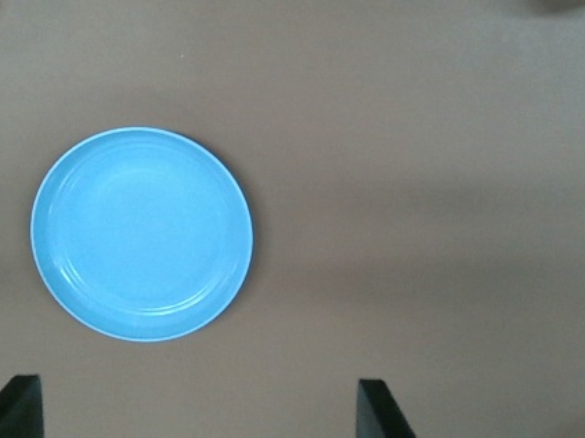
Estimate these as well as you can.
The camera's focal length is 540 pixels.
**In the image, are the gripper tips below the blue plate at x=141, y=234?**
Yes.

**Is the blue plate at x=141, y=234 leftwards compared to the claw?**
Yes.

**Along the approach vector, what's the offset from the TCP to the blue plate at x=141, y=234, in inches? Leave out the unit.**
13.3

